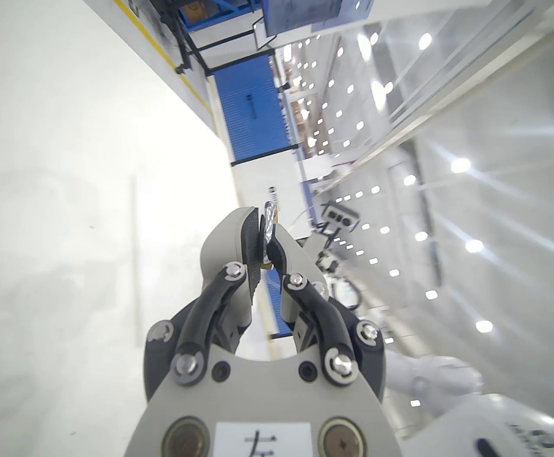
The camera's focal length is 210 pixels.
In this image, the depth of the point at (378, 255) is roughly 20.5 feet.
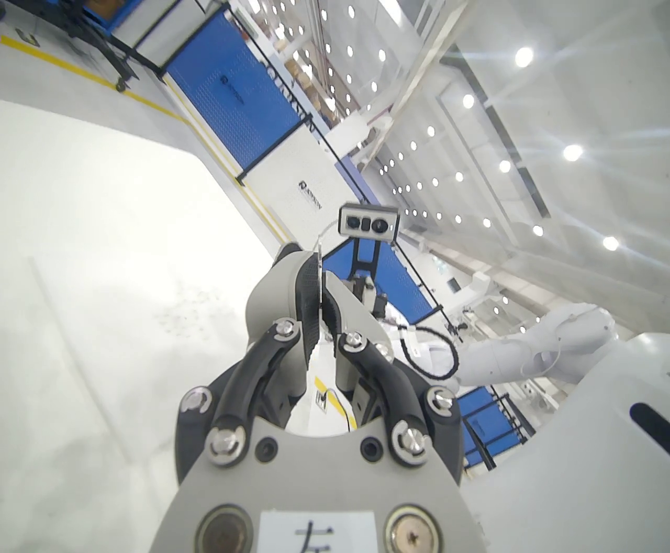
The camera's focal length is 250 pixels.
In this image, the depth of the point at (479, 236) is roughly 20.2 feet.
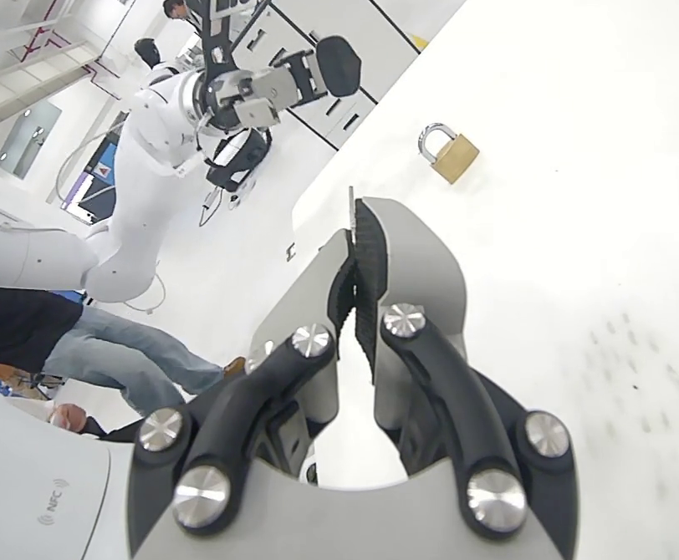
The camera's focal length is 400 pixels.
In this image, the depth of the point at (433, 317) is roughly 0.3 feet.
